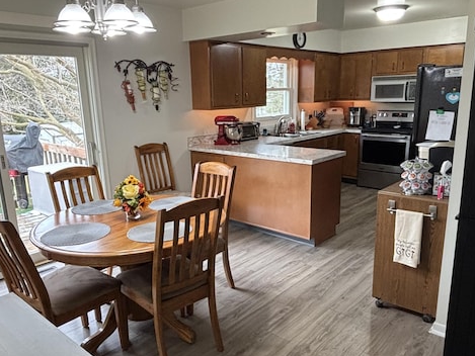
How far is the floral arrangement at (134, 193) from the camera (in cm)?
246.5
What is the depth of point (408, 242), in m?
2.451
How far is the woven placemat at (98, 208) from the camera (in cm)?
272.3
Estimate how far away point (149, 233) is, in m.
2.219
